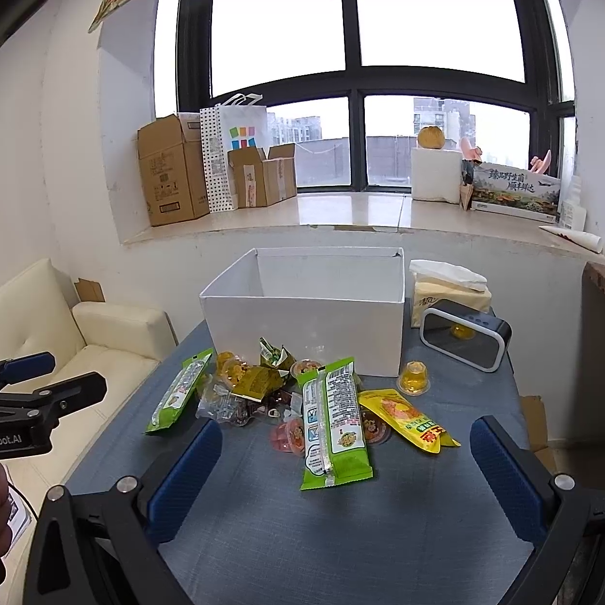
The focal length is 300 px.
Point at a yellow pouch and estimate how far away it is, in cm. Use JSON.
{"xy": [410, 419], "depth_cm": 30.7}
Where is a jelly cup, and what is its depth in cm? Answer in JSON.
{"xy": [414, 377], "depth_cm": 38.1}
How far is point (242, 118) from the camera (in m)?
0.830
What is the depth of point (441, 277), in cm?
45.2
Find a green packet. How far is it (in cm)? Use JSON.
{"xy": [333, 425], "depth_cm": 30.1}
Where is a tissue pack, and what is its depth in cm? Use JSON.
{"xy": [448, 288], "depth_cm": 46.3}
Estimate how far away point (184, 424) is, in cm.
34.5
